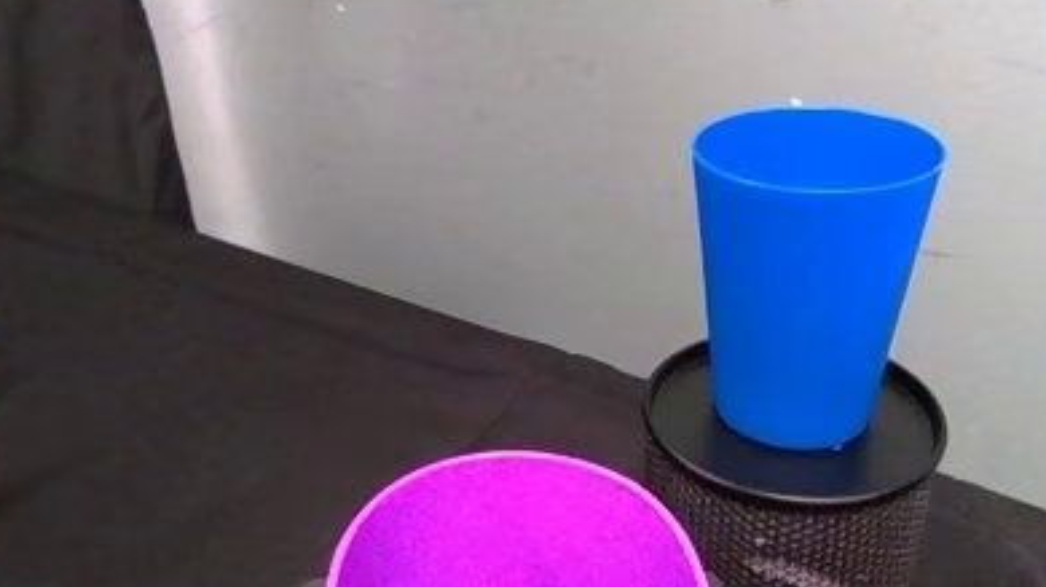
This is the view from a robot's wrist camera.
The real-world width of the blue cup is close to 50 mm.
